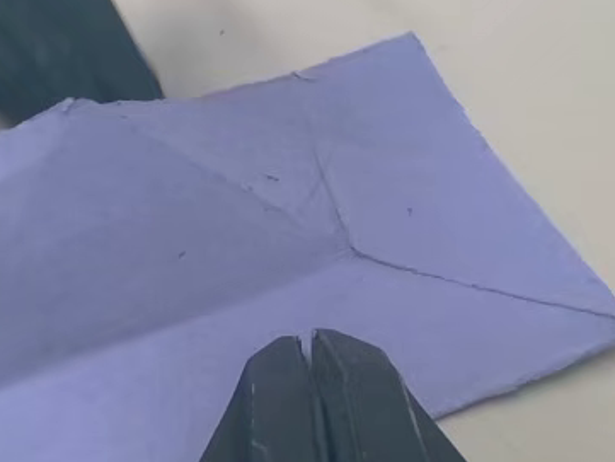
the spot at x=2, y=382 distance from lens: 0.10 meters.
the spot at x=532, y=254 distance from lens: 0.11 meters.
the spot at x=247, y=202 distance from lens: 0.12 meters.
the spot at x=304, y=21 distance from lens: 0.16 meters.
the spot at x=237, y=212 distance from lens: 0.12 meters.
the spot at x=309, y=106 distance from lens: 0.13 meters.
